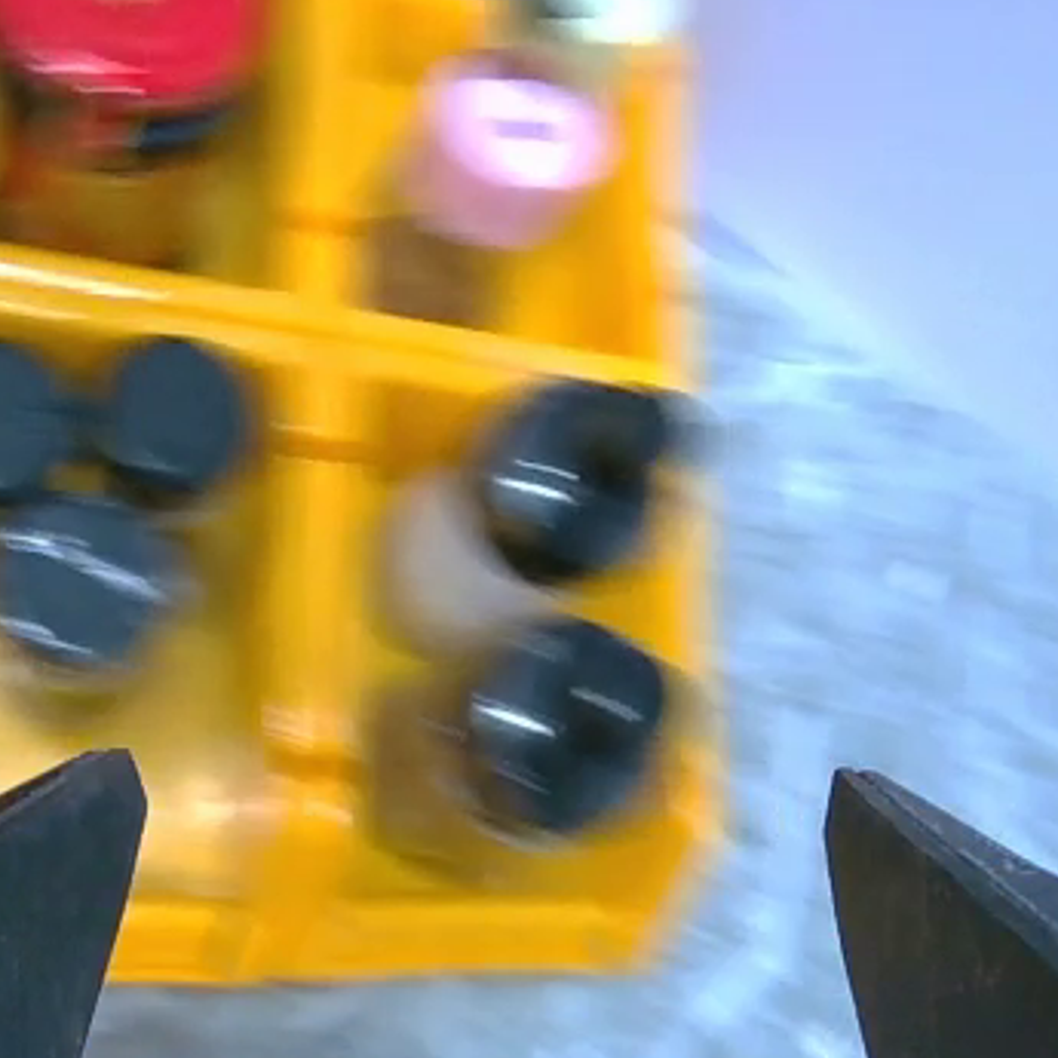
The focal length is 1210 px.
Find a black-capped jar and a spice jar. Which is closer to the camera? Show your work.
Black-capped jar: at (522, 746), depth ≈ 30.0 cm
Spice jar: at (121, 7), depth ≈ 27.3 cm
Comparison: 27.3 < 30.0
Answer: spice jar
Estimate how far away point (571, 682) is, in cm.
30.1
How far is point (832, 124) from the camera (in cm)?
44.4
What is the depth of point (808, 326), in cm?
52.0
